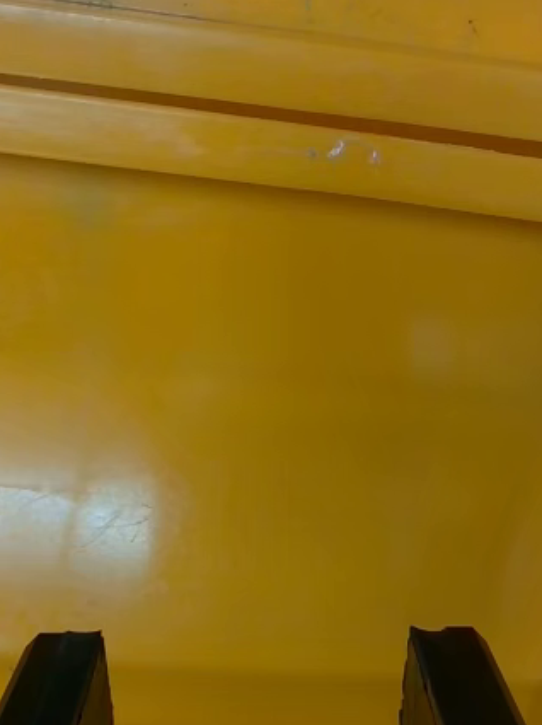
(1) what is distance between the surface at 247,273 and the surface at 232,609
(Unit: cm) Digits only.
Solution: 15.2
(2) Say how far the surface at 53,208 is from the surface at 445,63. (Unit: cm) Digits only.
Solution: 13.4
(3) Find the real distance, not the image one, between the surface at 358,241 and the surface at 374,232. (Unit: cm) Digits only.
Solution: 0.6
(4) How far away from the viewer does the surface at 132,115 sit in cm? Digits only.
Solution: 15.0
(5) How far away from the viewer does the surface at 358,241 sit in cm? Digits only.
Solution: 23.2
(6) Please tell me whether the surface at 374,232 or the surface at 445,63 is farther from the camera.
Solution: surface at 374,232
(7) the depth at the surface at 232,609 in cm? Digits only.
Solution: 29.6
